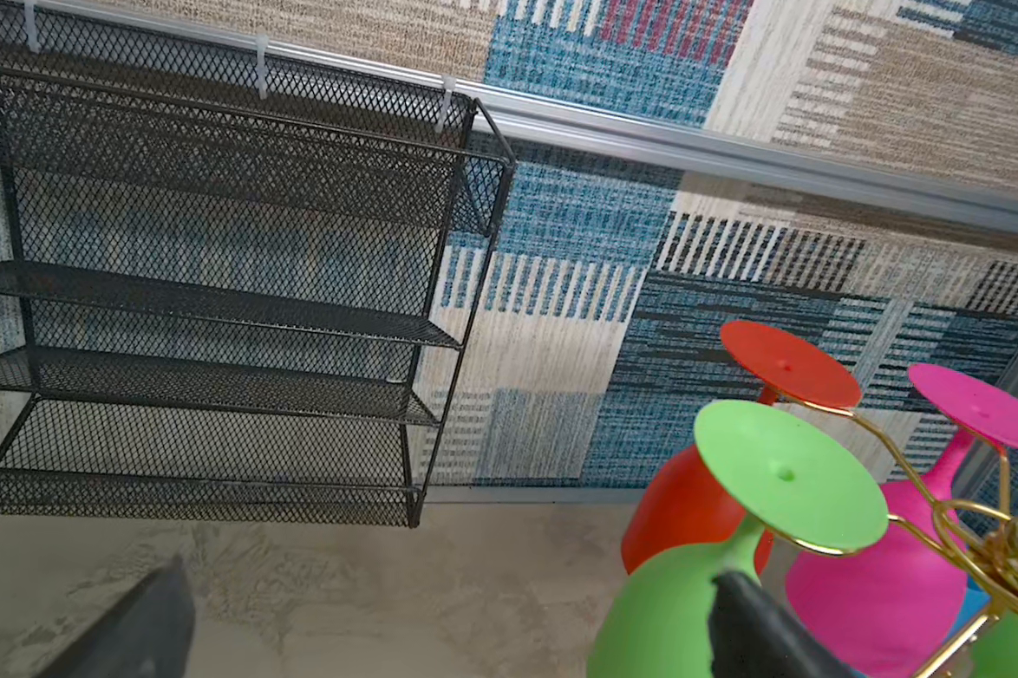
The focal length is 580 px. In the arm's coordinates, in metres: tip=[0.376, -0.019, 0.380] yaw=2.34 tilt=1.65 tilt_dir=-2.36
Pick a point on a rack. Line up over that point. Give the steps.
Rack: at (144, 290)
Spot straight below the gripper: below the picture
Gap right in the picture ~ -0.201 m
Gap up in the picture ~ 0.332 m
Picture right, in the arm's axes = (cos(yaw), sin(yaw)) = (cos(2.34), sin(2.34)) = (-0.696, 0.718)
Picture up, in the arm's axes = (-sin(yaw), cos(yaw)) = (-0.718, -0.696)
Move = gap right * picture right + gap up * picture up = -0.201 * (-0.696, 0.718) + 0.332 * (-0.718, -0.696) = (-0.098, -0.375) m
New position = tip + move = (0.376, -0.019) + (-0.098, -0.375) = (0.278, -0.394) m
Length of the move = sqrt((-0.098)**2 + (-0.375)**2) = 0.388 m
Lined up to begin with (within 0.02 m)? 0.388 >= 0.02, so no
